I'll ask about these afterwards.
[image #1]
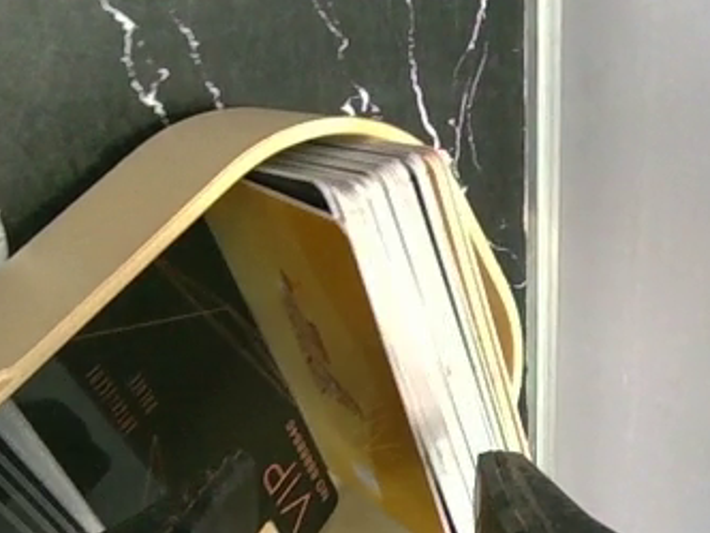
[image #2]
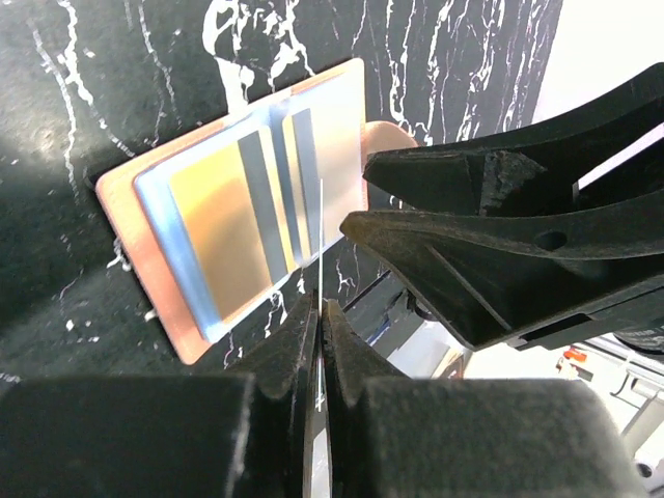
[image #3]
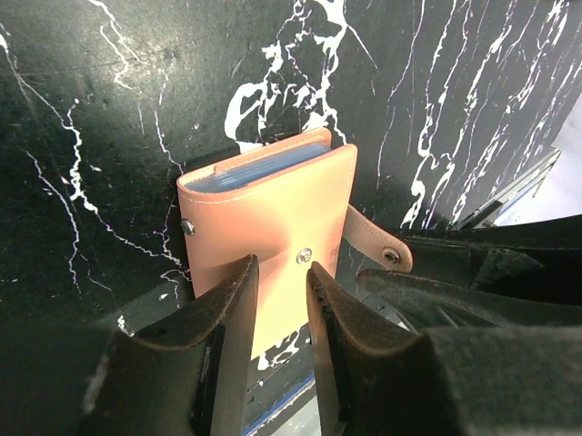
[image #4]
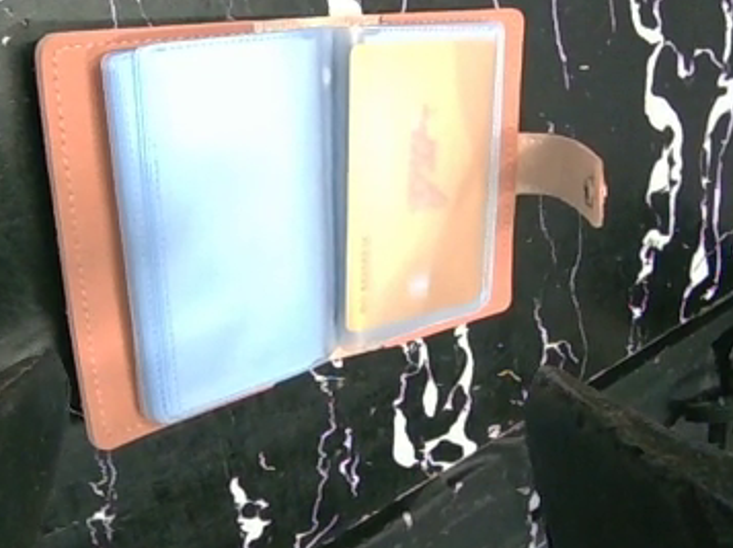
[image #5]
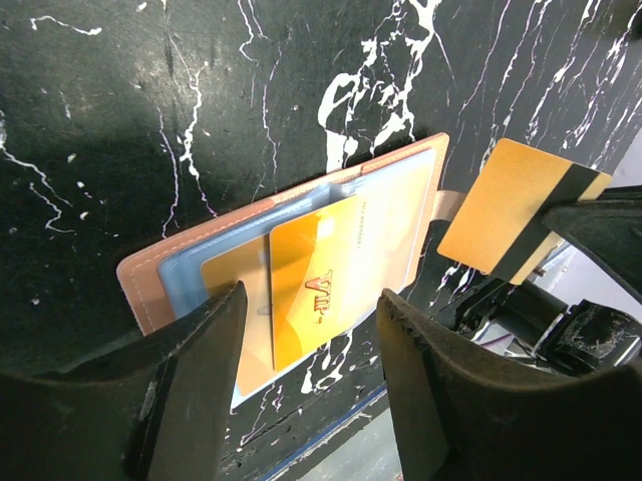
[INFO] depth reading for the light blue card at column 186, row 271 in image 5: 5.2 in
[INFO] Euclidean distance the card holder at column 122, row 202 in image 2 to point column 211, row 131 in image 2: 1.8 in
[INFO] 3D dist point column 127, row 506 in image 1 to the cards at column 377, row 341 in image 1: 2.3 in
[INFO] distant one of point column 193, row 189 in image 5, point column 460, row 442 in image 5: Point column 193, row 189 in image 5
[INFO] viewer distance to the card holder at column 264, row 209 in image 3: 5.1 in
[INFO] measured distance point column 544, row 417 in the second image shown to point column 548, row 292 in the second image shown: 5.2 in
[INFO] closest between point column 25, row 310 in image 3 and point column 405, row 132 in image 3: Point column 25, row 310 in image 3
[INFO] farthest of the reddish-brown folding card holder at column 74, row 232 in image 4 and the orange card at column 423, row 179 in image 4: The orange card
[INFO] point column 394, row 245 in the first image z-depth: 5.6 in
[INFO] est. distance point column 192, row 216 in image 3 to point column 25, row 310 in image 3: 2.3 in
